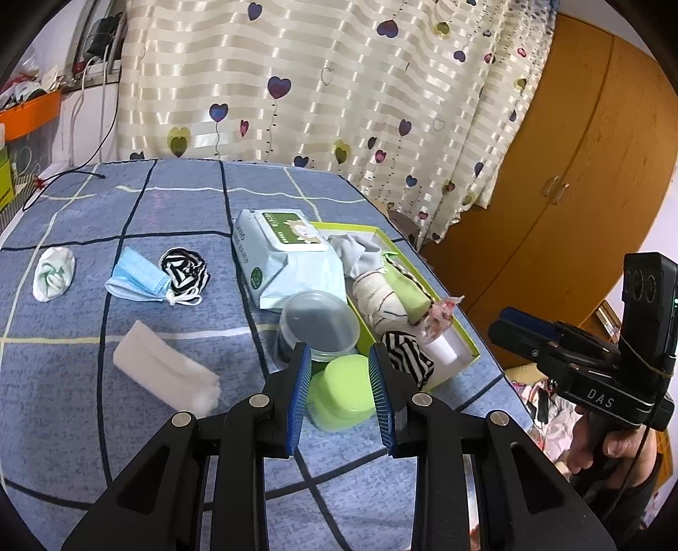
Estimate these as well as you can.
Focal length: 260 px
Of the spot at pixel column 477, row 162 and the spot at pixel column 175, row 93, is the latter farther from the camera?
no

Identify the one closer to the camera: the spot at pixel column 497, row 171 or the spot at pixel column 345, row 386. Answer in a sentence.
It looks like the spot at pixel column 345, row 386 is nearer.

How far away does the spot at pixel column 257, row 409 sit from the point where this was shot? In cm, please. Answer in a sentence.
Its depth is about 7.5 cm.

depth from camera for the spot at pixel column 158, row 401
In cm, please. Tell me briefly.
Estimated at 16.5 cm.

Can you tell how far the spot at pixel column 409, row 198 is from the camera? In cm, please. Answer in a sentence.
It's roughly 102.6 cm from the lens.

